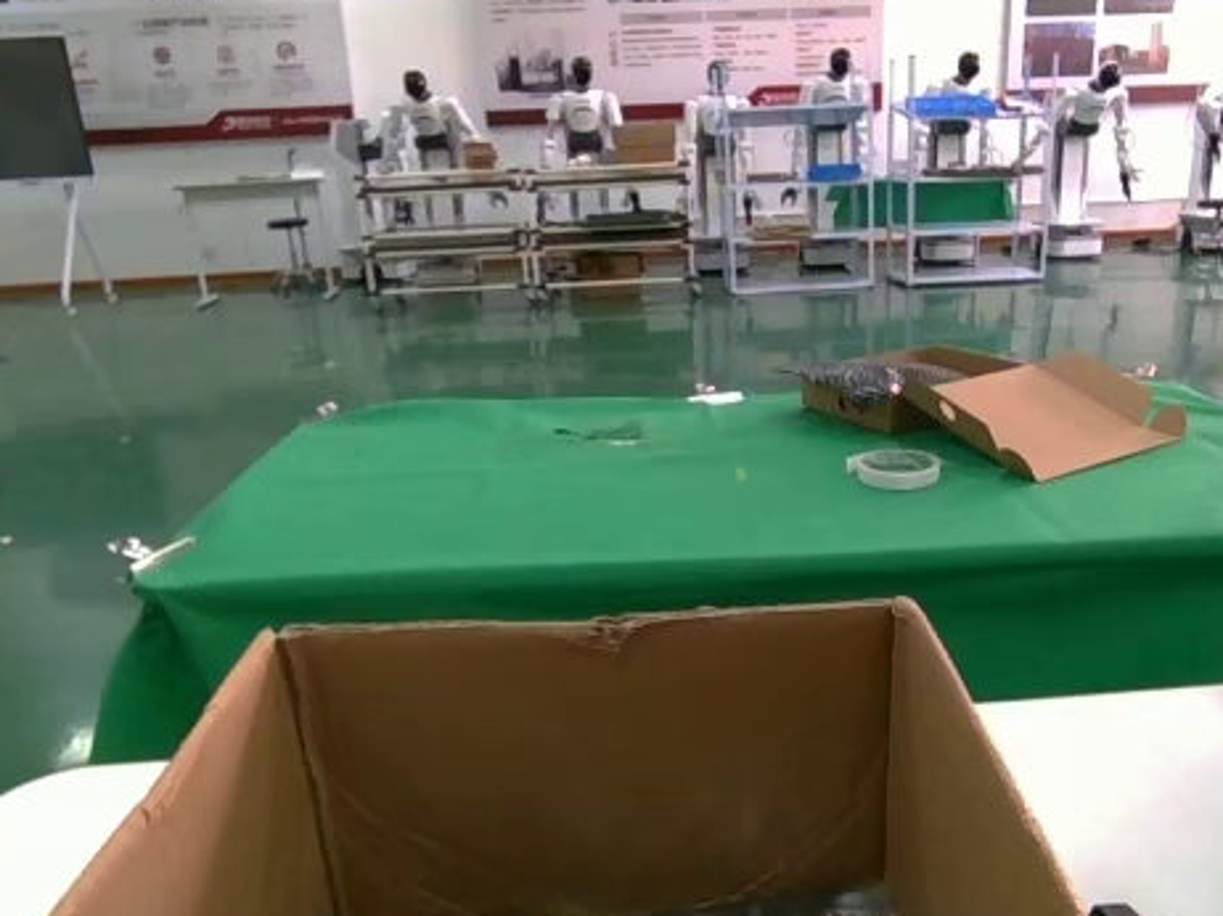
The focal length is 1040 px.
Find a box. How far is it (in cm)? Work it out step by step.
Pixel: (1060, 416)
Edge pixels: (808, 406), (1186, 422)
Span in the image = sqrt((1186 - 808)^2 + (422 - 406)^2) = 378 px
True span ≈ 43.7 cm
Depth = focal length * true span / span in the image = 1040 * 43.7 / 378 = 120.2 cm
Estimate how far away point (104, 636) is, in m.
2.667
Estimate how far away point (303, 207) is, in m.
6.825
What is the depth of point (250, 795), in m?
0.348
